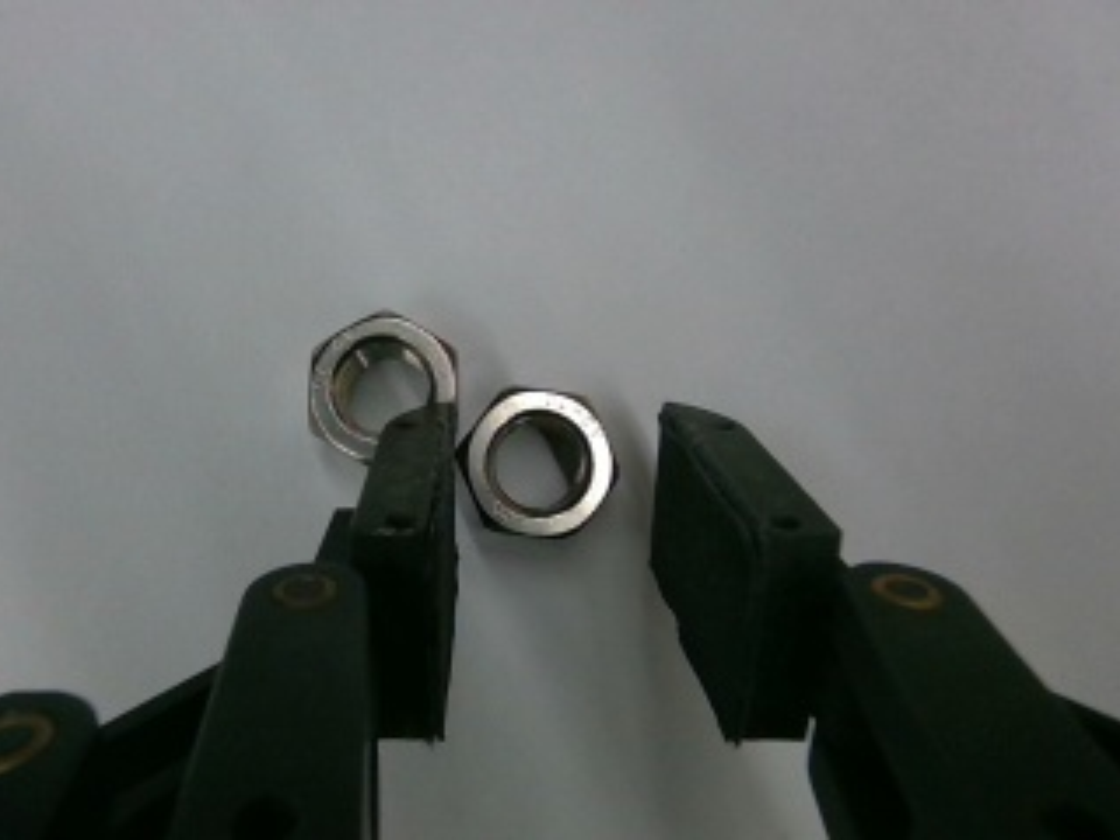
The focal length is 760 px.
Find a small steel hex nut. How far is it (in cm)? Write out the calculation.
Location: (558, 411)
Edges: (509, 390), (566, 533)
Span in pixels = √((566 − 509)² + (533 − 390)²) = 154 px
Real span ≈ 1.9 cm
Distance = focal length × real span / span in pixels = 760 × 1.9 / 154 = 9.4 cm
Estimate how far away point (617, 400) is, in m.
0.12
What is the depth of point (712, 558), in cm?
7.9
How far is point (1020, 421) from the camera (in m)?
0.12
